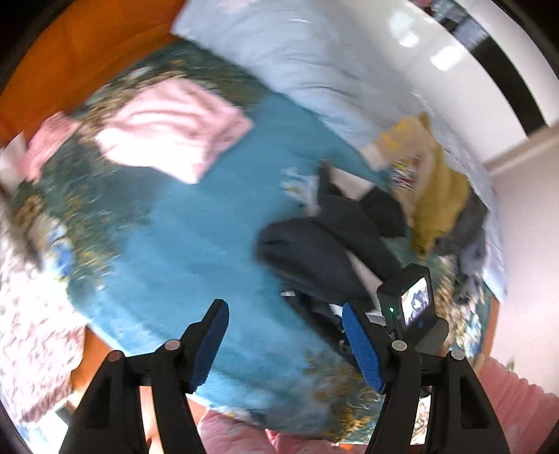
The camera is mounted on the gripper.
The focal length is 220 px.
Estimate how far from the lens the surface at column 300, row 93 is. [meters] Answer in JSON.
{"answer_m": 0.515}
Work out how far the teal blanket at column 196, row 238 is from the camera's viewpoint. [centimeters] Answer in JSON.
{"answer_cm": 37.5}
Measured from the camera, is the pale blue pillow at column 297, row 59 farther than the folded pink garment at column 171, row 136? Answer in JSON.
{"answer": true}
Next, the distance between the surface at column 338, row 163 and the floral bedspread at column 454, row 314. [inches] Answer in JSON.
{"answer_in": 26.2}
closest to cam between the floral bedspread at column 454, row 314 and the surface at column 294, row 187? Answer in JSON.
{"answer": "surface at column 294, row 187"}
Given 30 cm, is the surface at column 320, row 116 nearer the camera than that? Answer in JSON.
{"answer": false}
